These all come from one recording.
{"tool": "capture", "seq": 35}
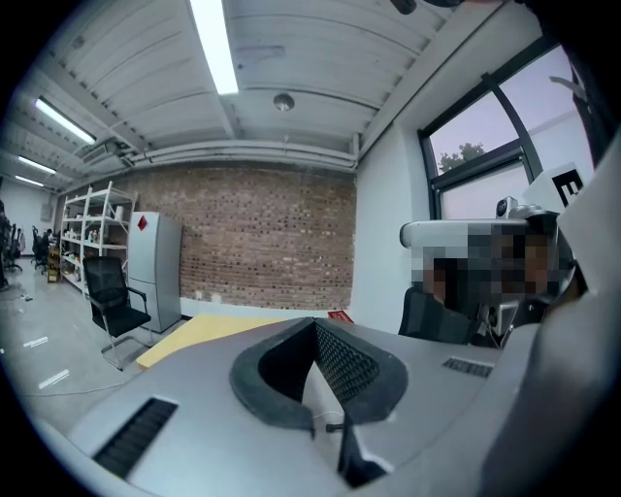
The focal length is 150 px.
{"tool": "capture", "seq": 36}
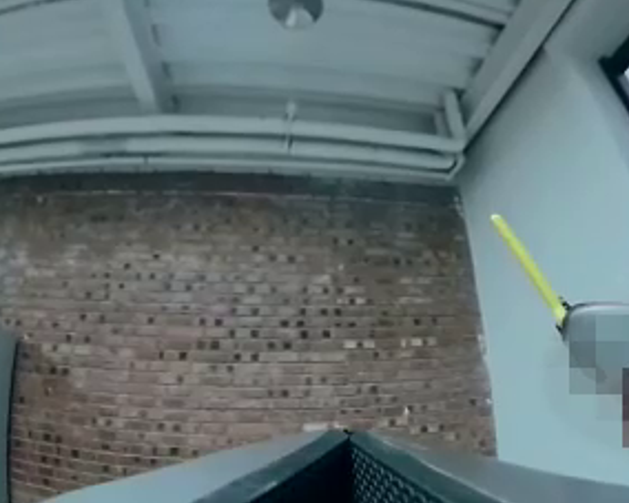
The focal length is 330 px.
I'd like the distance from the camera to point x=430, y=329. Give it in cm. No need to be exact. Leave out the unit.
173
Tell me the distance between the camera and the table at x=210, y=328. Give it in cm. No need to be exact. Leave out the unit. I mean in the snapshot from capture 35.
64
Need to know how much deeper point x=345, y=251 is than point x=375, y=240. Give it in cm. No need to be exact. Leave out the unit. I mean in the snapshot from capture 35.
50
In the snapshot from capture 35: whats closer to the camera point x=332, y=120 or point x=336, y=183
point x=332, y=120
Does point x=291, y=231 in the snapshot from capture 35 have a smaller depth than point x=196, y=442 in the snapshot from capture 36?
No.
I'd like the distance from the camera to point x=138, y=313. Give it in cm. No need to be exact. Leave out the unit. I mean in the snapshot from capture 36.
160
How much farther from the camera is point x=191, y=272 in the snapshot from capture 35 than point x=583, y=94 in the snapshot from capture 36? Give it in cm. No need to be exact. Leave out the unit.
71
